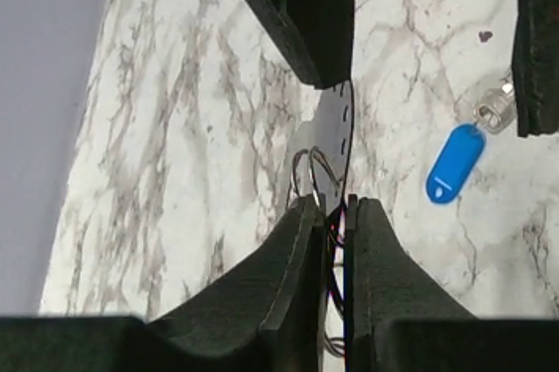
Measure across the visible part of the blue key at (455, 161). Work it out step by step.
True span ≈ 4.9 cm
Opposite edges: (433, 202), (475, 126)
Apparent span = √((475 - 433)² + (202 - 126)²) = 87 px
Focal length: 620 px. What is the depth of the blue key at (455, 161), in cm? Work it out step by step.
Distance = focal length × true span / apparent span = 620 × 4.9 / 87 = 34.9 cm
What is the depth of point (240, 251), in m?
0.463
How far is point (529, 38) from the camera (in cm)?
10.1
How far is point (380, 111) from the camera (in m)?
0.407
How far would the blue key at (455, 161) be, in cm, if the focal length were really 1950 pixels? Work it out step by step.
Distance = focal length × true span / apparent span = 1950 × 4.9 / 87 = 109.8 cm
